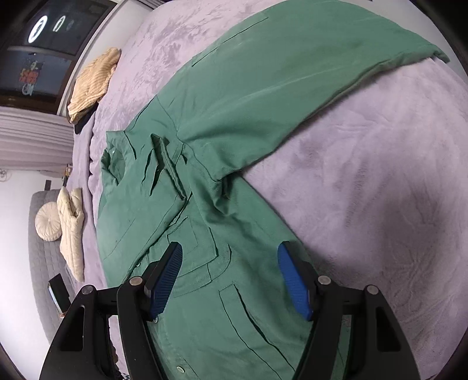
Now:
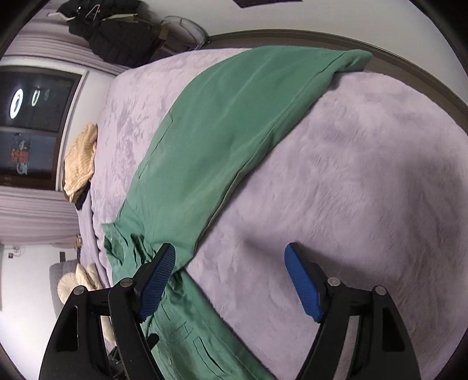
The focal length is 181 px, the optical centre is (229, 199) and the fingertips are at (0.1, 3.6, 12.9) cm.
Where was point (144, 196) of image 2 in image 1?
[191, 86]
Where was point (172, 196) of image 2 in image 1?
[250, 80]
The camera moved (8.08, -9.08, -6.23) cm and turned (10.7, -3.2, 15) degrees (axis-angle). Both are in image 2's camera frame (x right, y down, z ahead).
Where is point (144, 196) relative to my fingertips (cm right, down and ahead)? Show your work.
Match in image 1: (191, 86)
Lens distortion: too large to triangulate
Estimated depth ≈ 29.2 cm
Right of the camera ≈ -14.9 cm
Down from the camera ≈ -0.5 cm
Offset = (right, down, depth) - fingertips = (-14.9, -0.5, 29.2) - (0.1, 3.6, 12.9) = (-15.0, -4.1, 16.3) cm
Is that point where the fingertips would close? no
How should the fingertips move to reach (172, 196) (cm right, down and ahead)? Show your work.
Match in image 1: (250, 80)
Lens distortion: too large to triangulate
Estimated depth ≈ 22.2 cm
Right of the camera ≈ -7.3 cm
Down from the camera ≈ -0.4 cm
Offset = (right, down, depth) - fingertips = (-7.3, -0.4, 22.2) - (0.1, 3.6, 12.9) = (-7.4, -4.0, 9.3) cm
Is that point where the fingertips would close? no
